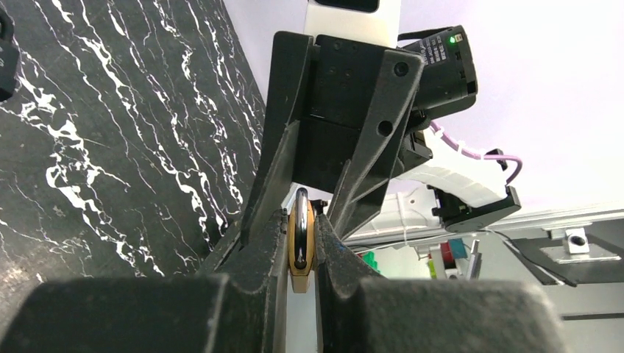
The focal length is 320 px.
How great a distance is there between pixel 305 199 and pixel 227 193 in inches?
18.39

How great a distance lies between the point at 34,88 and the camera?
30.7cm

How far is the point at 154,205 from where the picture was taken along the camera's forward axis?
415 mm

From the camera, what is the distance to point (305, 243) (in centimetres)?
11.4

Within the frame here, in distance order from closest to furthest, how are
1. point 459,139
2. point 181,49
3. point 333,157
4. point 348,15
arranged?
1. point 348,15
2. point 333,157
3. point 181,49
4. point 459,139

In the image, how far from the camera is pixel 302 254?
0.112m

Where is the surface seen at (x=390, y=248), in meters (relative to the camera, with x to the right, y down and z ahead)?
(0.239, 0.197, 0.904)

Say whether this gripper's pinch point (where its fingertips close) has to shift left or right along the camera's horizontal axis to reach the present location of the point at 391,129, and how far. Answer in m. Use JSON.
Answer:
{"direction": "right", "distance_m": 0.048}

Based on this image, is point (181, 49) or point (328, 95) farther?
point (181, 49)

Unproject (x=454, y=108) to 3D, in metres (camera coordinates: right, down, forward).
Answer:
(0.133, -0.064, 0.284)

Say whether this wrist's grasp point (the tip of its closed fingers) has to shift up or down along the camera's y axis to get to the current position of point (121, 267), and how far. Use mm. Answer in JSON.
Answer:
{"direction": "down", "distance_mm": 81}

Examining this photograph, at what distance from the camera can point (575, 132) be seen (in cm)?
67.8

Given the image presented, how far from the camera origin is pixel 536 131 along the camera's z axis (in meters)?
0.695

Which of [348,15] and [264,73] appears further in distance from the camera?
[264,73]

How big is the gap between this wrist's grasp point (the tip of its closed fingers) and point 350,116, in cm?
8.1

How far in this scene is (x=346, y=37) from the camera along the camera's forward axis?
7.36 inches

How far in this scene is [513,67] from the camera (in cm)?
64.0

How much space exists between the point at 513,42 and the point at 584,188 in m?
0.401

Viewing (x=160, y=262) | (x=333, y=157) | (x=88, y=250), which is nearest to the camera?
(x=333, y=157)

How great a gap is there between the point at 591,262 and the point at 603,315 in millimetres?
2751

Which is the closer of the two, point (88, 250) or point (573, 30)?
point (88, 250)

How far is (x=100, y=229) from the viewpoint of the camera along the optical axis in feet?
1.114

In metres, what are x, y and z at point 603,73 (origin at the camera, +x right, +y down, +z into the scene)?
(0.578, -0.205, 0.611)

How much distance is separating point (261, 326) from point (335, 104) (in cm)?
16.2

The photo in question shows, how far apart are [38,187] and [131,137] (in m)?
0.128

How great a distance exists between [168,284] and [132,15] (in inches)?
20.90

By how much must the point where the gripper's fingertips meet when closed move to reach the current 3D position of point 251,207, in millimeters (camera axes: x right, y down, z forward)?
(-25, -3, 11)
